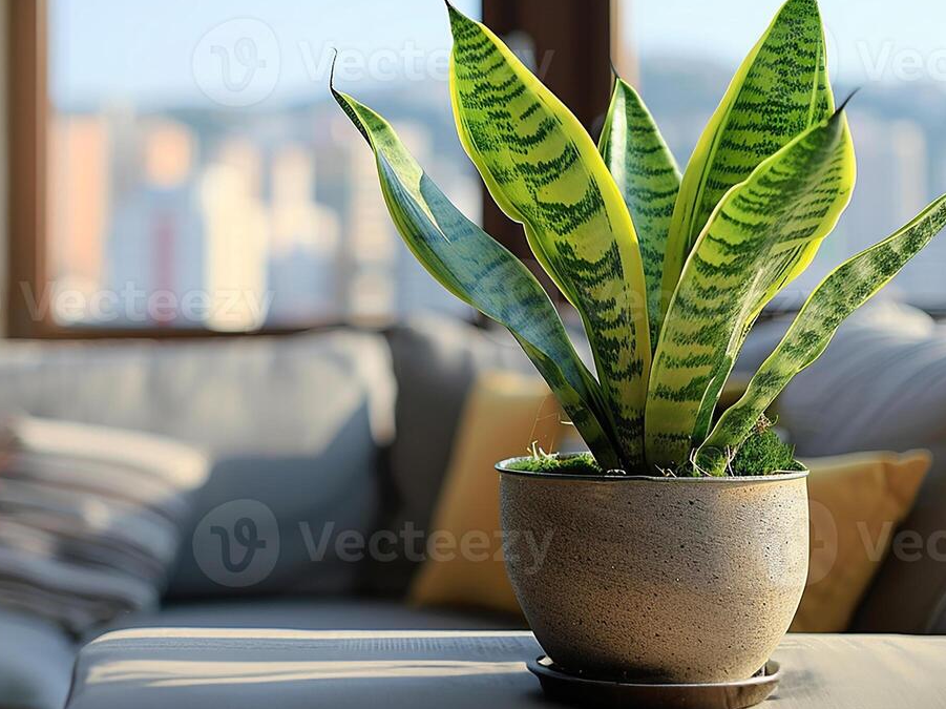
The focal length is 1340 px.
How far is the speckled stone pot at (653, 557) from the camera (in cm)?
77.5
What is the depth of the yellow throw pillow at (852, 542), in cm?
141.9
